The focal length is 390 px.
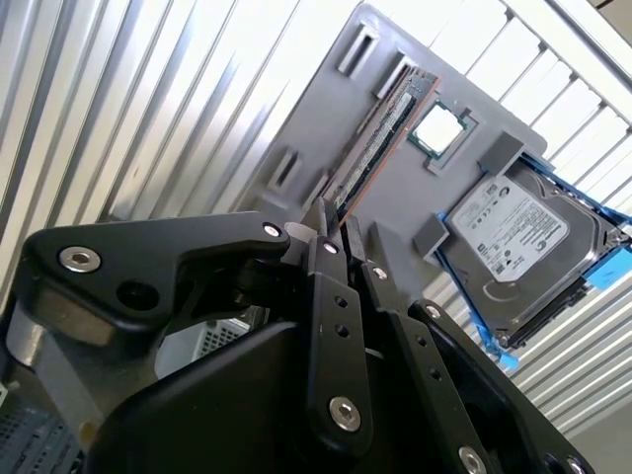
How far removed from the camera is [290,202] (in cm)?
36.3

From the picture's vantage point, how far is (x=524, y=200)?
293 mm

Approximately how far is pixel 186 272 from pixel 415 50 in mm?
287

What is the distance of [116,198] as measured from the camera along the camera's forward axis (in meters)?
0.36

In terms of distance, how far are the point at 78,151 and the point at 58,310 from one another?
338mm

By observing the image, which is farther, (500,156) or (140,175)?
(140,175)

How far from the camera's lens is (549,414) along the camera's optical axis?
1.750 ft

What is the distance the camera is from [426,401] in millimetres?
72

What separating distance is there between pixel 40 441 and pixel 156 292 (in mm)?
635

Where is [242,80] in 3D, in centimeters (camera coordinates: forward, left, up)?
(31.7, 5.9, 12.7)

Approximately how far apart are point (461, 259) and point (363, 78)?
16.8cm

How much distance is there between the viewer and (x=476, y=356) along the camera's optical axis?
102 mm

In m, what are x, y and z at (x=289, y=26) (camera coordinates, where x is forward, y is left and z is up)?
(0.298, 0.019, 0.161)

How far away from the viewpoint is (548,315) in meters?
0.25

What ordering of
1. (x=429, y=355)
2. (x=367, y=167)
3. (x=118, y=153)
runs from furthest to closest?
(x=118, y=153) → (x=367, y=167) → (x=429, y=355)

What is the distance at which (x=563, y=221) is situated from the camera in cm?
25.4

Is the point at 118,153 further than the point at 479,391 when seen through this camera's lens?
Yes

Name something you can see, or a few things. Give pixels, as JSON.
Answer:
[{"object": "ram", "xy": [380, 127]}]
